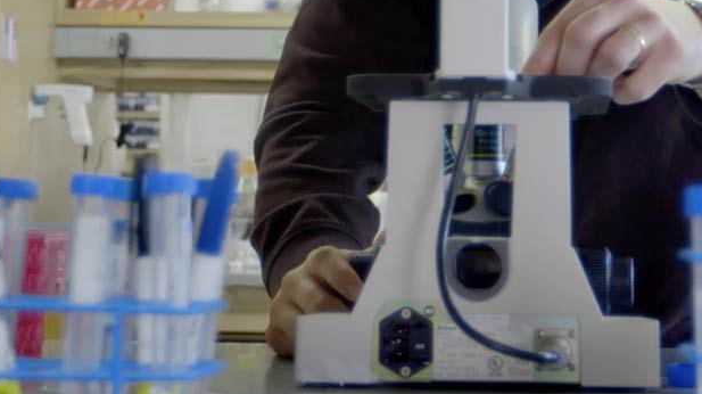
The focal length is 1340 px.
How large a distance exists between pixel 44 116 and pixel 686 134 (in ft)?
6.33

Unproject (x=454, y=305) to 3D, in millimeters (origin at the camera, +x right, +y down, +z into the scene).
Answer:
(71, 74, 921)

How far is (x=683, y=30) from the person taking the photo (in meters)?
0.91

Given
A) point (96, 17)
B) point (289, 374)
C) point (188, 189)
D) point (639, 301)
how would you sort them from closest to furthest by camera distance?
point (188, 189)
point (289, 374)
point (639, 301)
point (96, 17)

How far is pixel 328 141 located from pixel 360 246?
132mm

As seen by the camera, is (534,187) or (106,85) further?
(106,85)

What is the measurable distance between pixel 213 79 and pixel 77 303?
246 cm

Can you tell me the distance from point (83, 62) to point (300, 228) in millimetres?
1801

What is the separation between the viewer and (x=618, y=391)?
94cm

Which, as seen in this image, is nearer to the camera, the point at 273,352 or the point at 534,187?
the point at 534,187

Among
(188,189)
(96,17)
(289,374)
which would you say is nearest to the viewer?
(188,189)

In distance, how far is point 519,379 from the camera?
92 centimetres

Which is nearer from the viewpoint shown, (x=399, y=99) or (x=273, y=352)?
(x=399, y=99)

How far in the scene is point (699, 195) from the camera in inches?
26.8

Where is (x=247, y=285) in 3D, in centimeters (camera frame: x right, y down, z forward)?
(-21, 18, 284)

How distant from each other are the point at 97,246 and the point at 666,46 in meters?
0.41

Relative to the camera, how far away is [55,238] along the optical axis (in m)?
0.95

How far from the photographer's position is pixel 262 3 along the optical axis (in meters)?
3.04

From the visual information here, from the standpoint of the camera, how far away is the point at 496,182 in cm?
95

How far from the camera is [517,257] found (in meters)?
0.92

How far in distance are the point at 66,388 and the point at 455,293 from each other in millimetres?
310

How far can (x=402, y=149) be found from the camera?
0.93 m

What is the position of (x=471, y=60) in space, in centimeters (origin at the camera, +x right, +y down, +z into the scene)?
(8, -9, 85)
